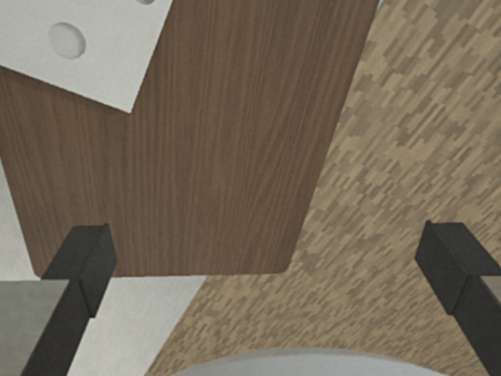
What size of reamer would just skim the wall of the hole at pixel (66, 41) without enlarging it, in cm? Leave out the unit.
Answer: 2
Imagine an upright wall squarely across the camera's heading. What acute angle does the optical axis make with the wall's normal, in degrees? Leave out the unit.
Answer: 50
